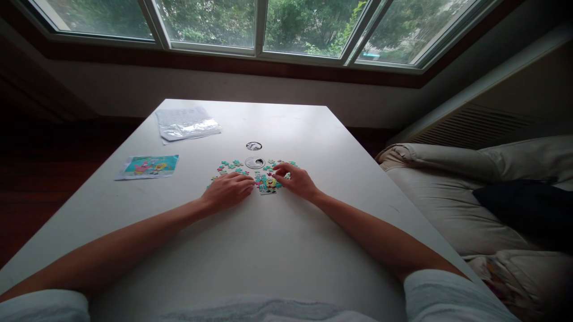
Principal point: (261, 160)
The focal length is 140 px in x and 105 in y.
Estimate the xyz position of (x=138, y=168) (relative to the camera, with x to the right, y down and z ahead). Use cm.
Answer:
(-37.9, 3.3, 43.1)

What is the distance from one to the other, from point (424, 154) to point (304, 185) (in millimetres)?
1280

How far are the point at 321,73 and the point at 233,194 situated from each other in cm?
180.2

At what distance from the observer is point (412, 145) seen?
1080mm

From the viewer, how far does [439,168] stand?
1028mm

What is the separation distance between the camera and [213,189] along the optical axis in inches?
12.49

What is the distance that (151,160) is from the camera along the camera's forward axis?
457 mm

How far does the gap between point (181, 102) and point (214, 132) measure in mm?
387

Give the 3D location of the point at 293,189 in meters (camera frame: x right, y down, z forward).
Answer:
(0.078, 0.095, 0.342)

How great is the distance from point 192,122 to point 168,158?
0.821 feet

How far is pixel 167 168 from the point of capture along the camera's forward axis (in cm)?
43.8

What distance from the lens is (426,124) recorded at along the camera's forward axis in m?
1.50

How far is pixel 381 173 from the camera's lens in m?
0.50

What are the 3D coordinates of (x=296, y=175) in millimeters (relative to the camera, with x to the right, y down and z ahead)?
(86, 52, 347)

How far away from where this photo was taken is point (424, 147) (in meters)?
1.04

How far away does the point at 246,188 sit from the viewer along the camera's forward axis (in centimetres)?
35.5
